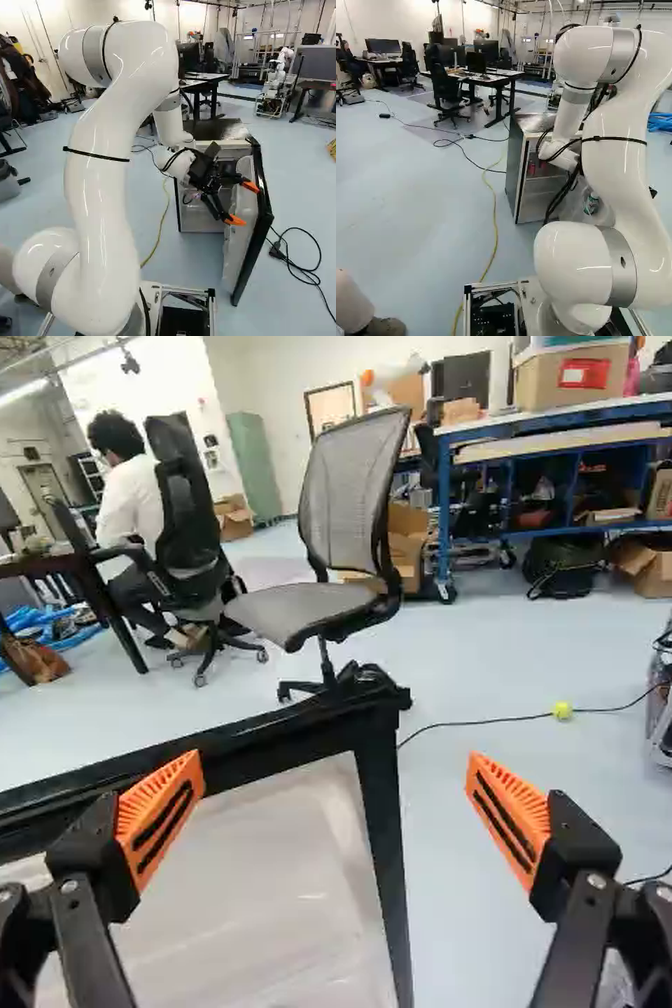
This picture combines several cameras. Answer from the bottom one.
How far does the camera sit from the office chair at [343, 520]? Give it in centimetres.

The office chair at [343, 520] has a depth from the camera of 119 cm.

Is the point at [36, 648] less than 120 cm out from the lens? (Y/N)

N

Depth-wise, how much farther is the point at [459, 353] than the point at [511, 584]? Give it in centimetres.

Along the optical axis, the point at [459, 353] is offset behind the point at [511, 584] by 310 cm.

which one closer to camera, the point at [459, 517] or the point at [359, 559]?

Looking at the point at [459, 517] and the point at [359, 559], what sits nearer the lens is the point at [359, 559].

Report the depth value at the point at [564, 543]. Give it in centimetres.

The distance from the camera to the point at [564, 543] comes out to 205 cm.

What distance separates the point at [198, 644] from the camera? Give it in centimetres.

The distance between the lens and the point at [198, 644] is 219 cm.

